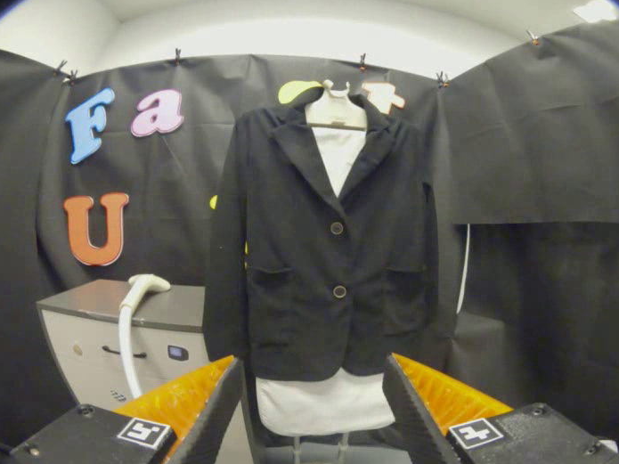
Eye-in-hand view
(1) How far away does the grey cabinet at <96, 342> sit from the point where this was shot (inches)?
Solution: 18.0 inches
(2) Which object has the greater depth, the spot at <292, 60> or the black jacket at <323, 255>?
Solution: the spot at <292, 60>
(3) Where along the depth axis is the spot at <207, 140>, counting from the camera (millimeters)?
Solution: 943 millimeters
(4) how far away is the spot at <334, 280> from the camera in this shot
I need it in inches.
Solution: 20.3 inches
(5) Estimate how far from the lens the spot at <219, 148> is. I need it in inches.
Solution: 37.4 inches
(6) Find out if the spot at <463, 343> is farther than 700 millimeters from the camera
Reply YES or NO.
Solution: YES
